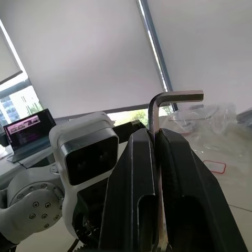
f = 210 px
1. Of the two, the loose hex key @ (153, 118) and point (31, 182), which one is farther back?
point (31, 182)
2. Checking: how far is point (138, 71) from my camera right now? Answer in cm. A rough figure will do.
104 cm
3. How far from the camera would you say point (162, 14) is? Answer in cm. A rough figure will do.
84 cm
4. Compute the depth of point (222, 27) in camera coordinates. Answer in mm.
710 mm
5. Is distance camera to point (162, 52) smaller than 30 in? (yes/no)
no
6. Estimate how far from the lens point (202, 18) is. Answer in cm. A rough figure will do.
74 cm
